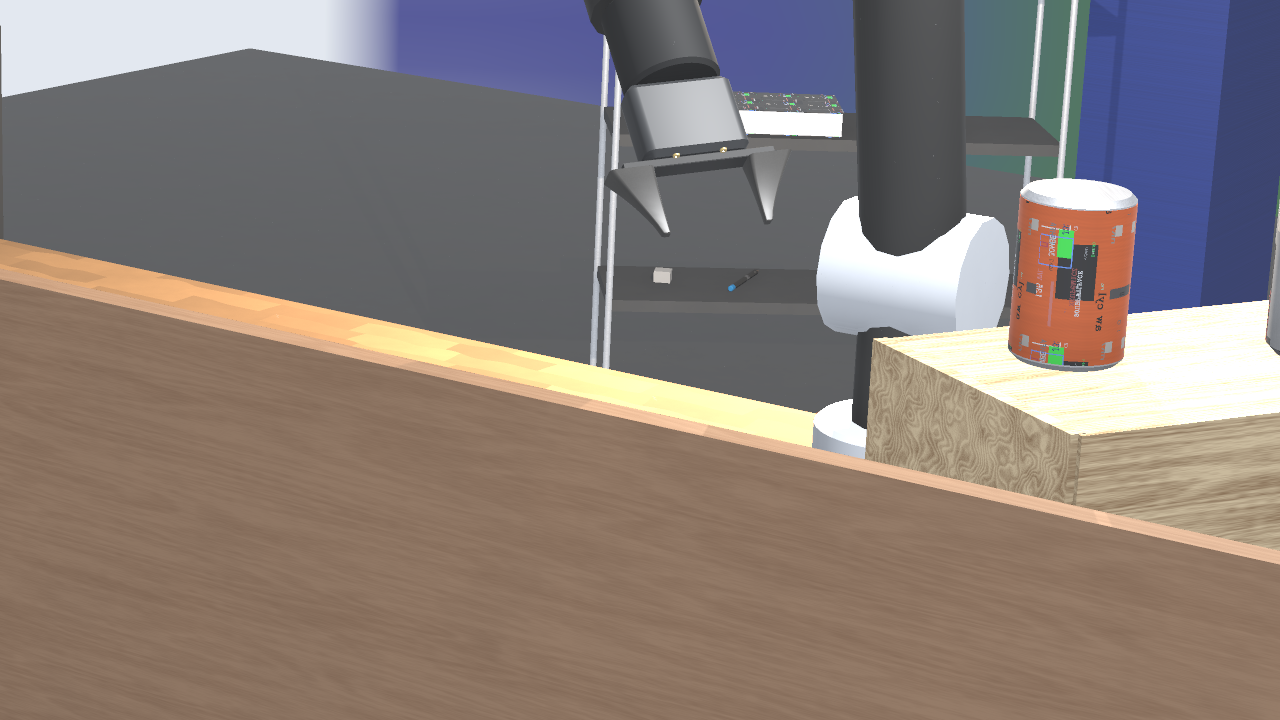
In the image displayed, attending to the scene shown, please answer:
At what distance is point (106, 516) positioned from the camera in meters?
1.90

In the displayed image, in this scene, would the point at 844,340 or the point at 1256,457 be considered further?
the point at 844,340

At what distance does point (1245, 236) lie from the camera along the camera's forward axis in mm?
4691

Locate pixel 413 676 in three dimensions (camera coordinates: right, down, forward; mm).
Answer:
(-134, 187, 1797)

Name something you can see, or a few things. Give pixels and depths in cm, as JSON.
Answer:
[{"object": "can", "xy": [1072, 274], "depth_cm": 189.5}]

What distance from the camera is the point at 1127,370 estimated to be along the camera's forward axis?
1.92 m

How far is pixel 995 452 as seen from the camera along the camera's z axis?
73.01 inches

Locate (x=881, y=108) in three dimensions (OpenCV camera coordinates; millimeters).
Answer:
(179, -186, 2248)

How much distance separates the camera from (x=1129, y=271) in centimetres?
191.5

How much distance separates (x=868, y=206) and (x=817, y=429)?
0.607 ft

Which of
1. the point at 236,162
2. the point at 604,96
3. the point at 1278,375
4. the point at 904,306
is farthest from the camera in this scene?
the point at 236,162

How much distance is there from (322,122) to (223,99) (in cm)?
35.2

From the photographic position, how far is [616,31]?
6.785 ft

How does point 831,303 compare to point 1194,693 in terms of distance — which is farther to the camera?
point 831,303

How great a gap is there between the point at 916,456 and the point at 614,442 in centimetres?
31.4

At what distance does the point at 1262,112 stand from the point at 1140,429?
2958 mm

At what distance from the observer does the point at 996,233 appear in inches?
91.51

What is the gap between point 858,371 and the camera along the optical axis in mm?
2353
